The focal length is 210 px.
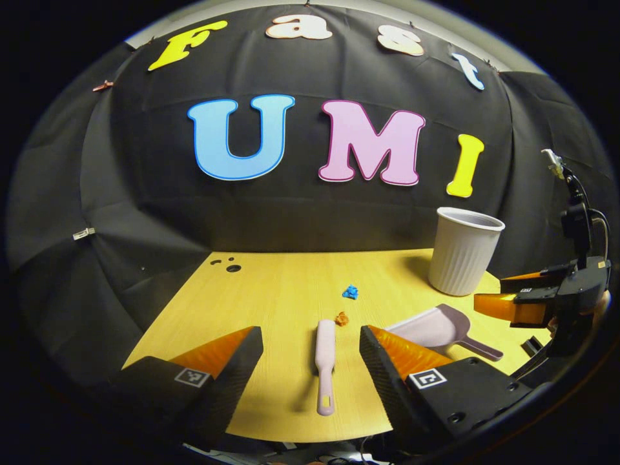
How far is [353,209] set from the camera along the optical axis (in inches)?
27.53

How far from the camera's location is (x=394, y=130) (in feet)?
1.782

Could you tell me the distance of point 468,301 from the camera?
450 millimetres

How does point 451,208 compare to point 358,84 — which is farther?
point 451,208

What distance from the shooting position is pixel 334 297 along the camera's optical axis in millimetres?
540

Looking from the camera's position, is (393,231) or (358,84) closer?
(358,84)

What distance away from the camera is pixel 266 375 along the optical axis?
0.960 ft

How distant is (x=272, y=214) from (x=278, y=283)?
0.860 ft

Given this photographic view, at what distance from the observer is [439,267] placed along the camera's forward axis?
1.700 feet

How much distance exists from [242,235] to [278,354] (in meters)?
0.501

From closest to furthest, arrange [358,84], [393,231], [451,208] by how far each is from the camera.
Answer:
[358,84]
[451,208]
[393,231]

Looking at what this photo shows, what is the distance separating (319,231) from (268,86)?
1.894ft

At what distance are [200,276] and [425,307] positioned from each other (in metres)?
0.716

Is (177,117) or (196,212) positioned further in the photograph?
(196,212)

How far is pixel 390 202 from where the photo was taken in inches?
27.12

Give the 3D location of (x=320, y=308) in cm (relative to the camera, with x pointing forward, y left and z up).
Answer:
(49.7, -2.6, -22.1)

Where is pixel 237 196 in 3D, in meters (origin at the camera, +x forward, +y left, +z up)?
(0.642, 0.236, 0.135)

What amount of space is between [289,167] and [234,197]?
21.3cm

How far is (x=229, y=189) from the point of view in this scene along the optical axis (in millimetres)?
624

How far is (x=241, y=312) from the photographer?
47.1 centimetres

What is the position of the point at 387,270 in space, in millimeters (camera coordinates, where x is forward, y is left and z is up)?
(670, -270, -148)

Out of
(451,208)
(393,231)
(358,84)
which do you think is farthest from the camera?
(393,231)

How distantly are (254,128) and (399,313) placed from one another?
0.701 metres
